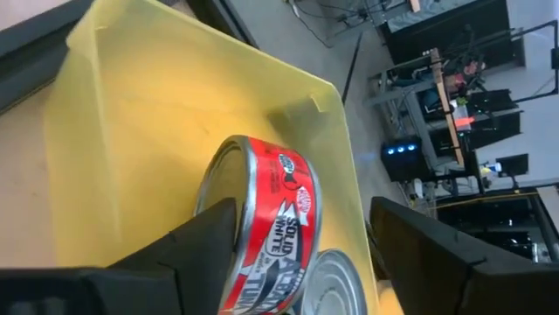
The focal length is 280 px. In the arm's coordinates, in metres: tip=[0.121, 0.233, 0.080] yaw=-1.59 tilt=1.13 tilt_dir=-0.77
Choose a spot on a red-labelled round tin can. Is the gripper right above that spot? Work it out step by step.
Red-labelled round tin can: pixel (266, 232)
Spot straight below the gripper: (291, 211)
Gap right in the image ≈ -0.008 m
Gap up in the image ≈ -0.008 m
Image right, in the arm's axes = (cos(yaw), sin(yaw)) = (cos(-1.59), sin(-1.59)) = (-0.019, -1.000)
Image up, in the arm's axes = (-sin(yaw), cos(yaw)) = (1.000, -0.019)
Move = gap right × image right + gap up × image up = -0.008 × (-0.019, -1.000) + (-0.008) × (1.000, -0.019) = (-0.008, 0.008) m
New position = tip + move = (0.121, 0.233) + (-0.008, 0.008) = (0.113, 0.241) m
Distance to move = √((-0.008)² + 0.008²) = 0.011 m
Lined up (within 0.02 m)? 0.011 < 0.02, so yes
